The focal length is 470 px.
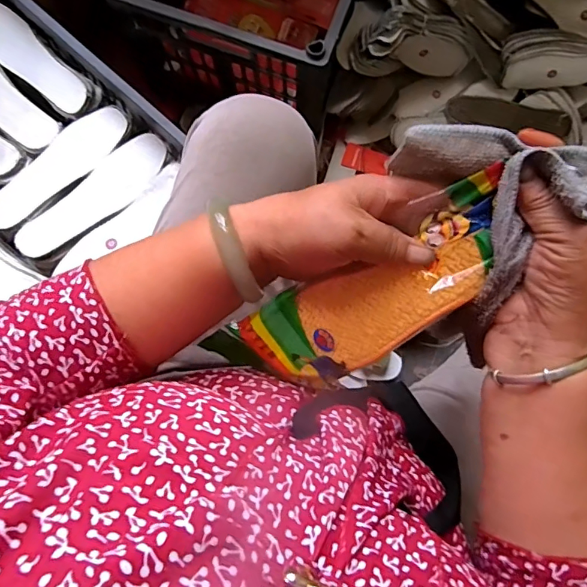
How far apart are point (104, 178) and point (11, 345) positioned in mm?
423

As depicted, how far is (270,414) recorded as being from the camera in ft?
1.046

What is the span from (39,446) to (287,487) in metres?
0.119

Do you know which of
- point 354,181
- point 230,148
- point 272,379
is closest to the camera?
point 354,181

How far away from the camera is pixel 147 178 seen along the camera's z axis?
0.652 meters

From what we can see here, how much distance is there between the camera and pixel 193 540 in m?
0.191

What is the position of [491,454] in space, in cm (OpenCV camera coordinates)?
(12.6, 10.2, 29.7)

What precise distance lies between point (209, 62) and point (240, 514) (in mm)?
730

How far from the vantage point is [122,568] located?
175 millimetres

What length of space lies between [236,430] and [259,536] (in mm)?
64

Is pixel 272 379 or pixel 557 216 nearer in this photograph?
pixel 557 216

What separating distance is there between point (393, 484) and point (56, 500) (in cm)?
17.4

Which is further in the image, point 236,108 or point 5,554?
point 236,108

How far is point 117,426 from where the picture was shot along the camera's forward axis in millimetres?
244

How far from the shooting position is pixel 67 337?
293 millimetres

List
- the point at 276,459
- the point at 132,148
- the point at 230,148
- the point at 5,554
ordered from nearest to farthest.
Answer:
the point at 5,554 < the point at 276,459 < the point at 230,148 < the point at 132,148

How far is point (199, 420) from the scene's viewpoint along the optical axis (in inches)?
10.06

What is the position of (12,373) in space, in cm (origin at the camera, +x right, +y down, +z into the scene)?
(-16.0, 4.5, 28.1)

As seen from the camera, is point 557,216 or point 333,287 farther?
point 333,287

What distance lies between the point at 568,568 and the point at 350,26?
776 millimetres

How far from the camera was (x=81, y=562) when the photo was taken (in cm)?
17.6

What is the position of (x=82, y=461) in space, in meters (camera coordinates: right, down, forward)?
(-0.094, 0.075, 0.220)

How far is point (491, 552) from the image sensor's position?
0.297m
